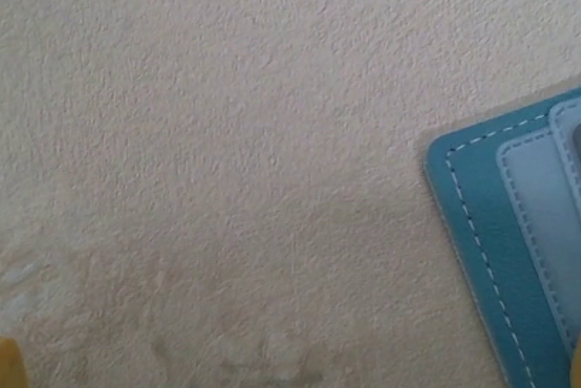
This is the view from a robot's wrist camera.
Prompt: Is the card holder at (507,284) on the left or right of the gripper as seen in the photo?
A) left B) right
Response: B

